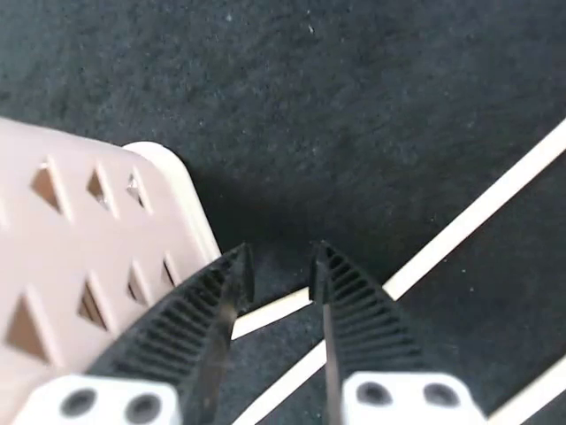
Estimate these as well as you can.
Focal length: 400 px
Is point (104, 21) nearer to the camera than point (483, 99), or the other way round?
point (483, 99)
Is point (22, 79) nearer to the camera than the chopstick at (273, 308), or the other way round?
the chopstick at (273, 308)
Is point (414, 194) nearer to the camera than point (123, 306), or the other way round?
point (123, 306)
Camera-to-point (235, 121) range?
14.1 cm
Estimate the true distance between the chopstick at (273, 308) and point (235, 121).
6.6 cm
